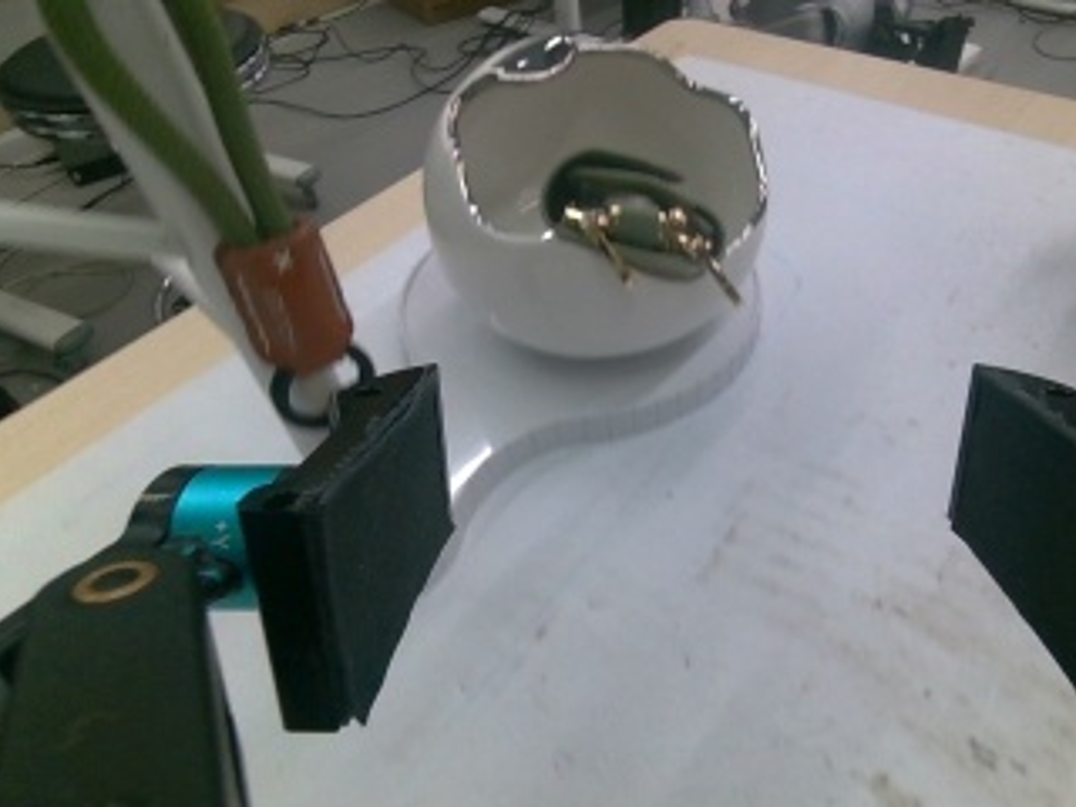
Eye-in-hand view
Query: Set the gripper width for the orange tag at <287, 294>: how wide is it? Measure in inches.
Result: 0.9 in
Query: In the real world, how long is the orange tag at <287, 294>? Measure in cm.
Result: 3.4 cm
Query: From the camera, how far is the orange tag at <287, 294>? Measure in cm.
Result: 16.6 cm
